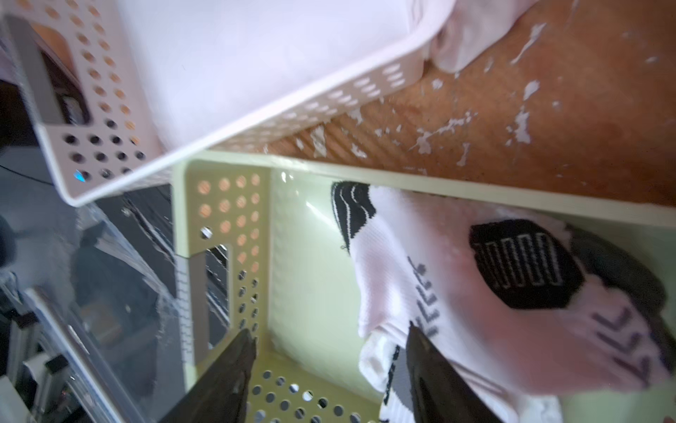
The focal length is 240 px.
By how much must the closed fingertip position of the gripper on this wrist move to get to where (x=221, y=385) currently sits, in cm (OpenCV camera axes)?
(-3.2, -0.2, -2.7)

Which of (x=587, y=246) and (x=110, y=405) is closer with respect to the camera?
(x=587, y=246)

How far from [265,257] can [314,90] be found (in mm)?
164

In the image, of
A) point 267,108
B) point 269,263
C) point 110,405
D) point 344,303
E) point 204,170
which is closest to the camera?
point 267,108

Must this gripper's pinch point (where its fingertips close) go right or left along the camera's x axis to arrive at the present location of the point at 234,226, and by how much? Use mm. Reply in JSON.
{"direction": "left", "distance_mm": 75}

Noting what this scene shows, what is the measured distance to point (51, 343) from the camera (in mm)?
455

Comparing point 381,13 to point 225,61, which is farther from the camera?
point 225,61

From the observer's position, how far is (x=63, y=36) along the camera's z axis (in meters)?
0.207

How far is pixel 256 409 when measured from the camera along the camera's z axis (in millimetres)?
204

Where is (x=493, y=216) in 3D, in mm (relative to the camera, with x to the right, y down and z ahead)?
(90, 5, 131)

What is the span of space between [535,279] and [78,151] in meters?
0.335

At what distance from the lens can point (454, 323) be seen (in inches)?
4.30

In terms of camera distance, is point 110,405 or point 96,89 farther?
point 110,405

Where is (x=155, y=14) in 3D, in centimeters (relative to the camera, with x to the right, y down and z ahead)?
(-17.2, -17.5, 23.1)

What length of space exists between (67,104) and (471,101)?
0.322m

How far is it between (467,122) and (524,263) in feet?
0.283

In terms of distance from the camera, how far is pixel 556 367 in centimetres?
9.8

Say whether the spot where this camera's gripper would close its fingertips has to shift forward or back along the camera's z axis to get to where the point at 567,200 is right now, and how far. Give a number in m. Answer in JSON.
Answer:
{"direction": "back", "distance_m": 0.018}

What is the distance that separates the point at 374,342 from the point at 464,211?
118 mm

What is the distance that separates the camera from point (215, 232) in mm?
168

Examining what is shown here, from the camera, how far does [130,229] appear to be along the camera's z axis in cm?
31.2

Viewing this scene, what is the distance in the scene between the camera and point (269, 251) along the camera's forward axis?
0.228m

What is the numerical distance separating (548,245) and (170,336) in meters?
0.413

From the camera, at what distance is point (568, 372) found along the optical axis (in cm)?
9.7

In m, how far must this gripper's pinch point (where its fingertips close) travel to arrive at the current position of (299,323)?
0.152

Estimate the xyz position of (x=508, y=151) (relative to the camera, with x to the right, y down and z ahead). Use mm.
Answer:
(113, -32, 149)

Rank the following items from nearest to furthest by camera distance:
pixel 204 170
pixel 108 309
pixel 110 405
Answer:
pixel 204 170
pixel 108 309
pixel 110 405
